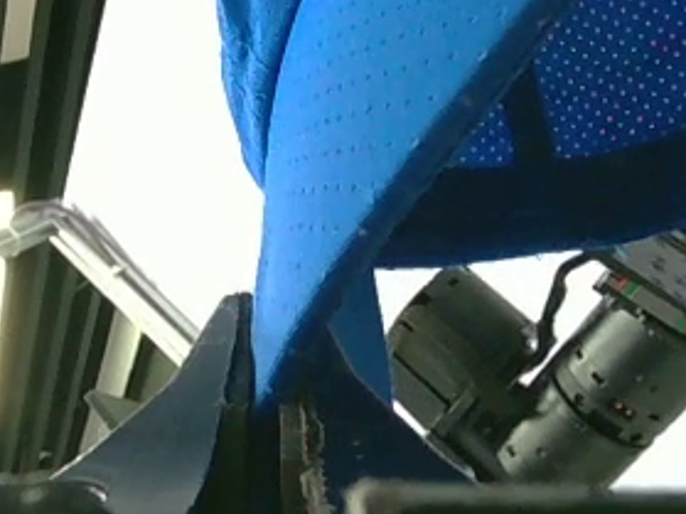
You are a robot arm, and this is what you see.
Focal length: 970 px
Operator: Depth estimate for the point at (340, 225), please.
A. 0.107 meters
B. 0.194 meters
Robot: A
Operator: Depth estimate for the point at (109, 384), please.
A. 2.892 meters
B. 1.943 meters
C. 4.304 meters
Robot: C
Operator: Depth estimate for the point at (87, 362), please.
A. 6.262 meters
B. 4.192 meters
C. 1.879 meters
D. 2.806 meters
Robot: B
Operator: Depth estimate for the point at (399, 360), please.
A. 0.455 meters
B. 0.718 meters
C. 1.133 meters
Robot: A
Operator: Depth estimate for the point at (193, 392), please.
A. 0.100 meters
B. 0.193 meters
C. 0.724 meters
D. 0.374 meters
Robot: A
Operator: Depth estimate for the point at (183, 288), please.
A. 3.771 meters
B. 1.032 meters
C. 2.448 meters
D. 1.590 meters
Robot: B
